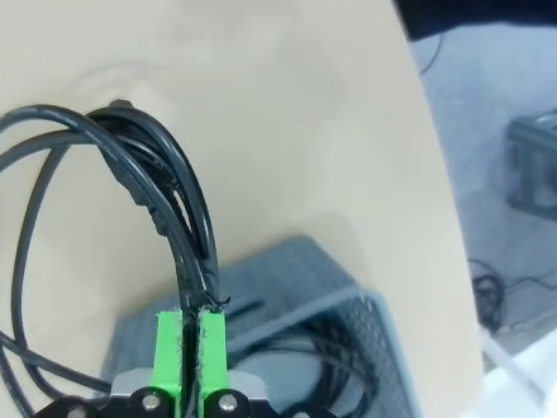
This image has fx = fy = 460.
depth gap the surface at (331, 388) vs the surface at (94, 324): 59 mm
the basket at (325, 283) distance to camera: 299 mm
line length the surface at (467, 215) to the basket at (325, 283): 1301 mm
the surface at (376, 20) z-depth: 353 mm
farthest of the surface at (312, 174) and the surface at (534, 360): the surface at (534, 360)
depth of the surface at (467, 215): 1452 mm
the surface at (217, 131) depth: 355 mm
